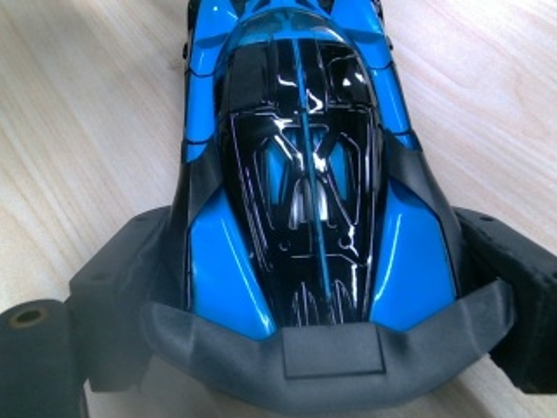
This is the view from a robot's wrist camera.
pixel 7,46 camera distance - 15.6 centimeters
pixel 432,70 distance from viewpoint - 14.8 centimeters
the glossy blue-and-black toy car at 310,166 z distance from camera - 7.5 centimeters
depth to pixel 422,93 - 14.2 centimeters
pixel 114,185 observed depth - 12.2 centimeters
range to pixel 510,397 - 8.8 centimeters
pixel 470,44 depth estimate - 15.5 centimeters
